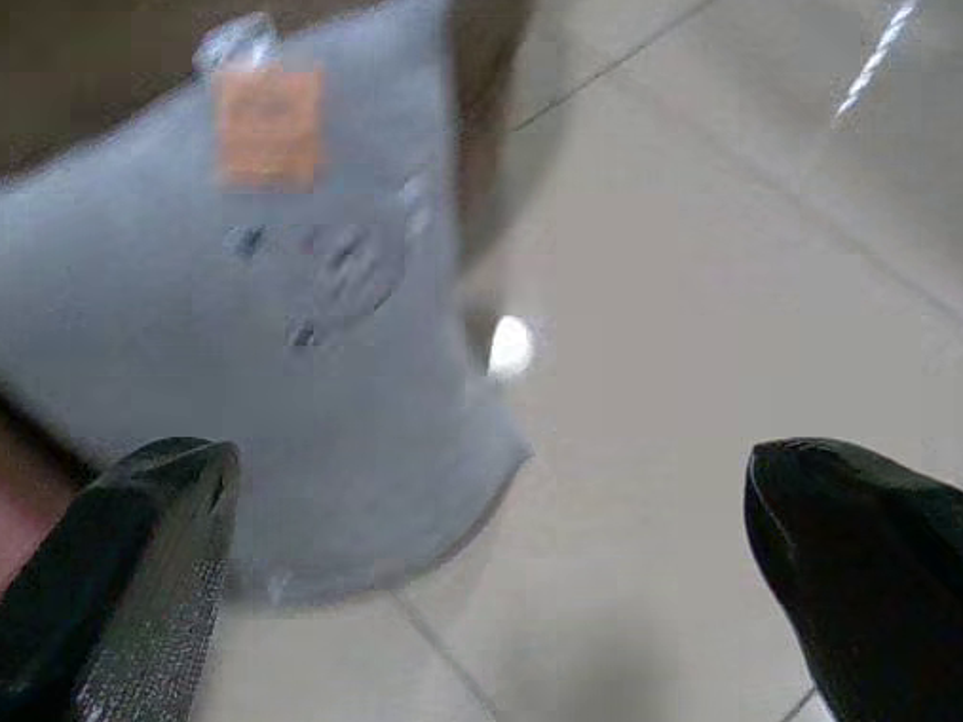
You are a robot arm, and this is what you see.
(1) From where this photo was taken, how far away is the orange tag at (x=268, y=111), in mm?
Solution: I'd estimate 324 mm.
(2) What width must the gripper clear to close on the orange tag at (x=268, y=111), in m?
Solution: About 0.043 m, judging by the image.
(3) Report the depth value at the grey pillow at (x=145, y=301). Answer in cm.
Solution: It's roughly 33.4 cm from the lens.
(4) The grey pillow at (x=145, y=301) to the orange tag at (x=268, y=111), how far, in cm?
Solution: Somewhere around 9.7 cm.
